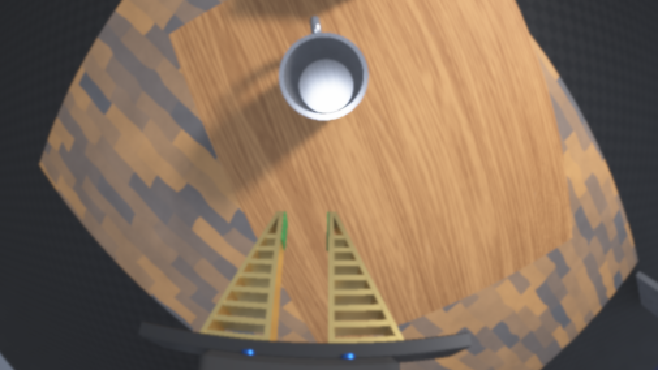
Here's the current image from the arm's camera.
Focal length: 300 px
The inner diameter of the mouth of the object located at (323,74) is 67 millimeters.
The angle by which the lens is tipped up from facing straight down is 13°.
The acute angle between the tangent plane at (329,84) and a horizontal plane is 0°.
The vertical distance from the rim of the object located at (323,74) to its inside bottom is 84 millimeters.
